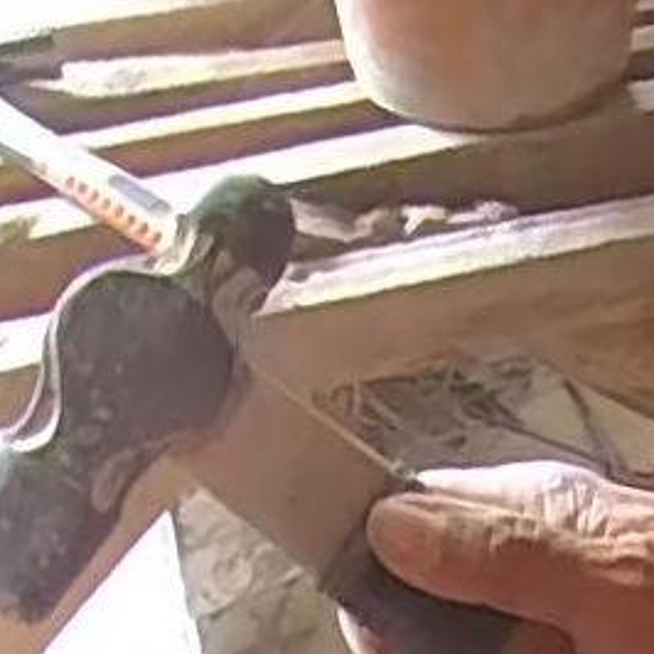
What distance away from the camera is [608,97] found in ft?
2.68

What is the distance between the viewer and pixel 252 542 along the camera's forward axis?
4.725 feet

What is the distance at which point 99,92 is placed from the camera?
2.954 ft

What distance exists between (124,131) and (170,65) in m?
0.10

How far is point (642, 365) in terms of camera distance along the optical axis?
0.84 m

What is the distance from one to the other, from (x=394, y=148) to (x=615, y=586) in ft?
1.84

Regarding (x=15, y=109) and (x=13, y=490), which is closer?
(x=13, y=490)

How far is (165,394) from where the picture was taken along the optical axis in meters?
0.33

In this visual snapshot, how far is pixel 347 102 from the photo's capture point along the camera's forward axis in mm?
866

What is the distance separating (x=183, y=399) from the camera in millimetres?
328

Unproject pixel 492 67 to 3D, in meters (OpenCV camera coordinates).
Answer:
(0.088, -0.136, 0.795)

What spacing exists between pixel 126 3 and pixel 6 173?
0.20 metres

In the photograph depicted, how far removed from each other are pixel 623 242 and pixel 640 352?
0.10 metres

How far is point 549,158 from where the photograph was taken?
2.742ft

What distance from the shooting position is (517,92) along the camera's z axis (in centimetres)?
80.8

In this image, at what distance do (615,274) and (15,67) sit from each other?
362 millimetres

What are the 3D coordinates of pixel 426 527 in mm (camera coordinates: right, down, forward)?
(22, 44, 320)

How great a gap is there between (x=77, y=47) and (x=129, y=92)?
0.04 metres

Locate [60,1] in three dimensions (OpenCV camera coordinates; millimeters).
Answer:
(-176, -215, 1032)
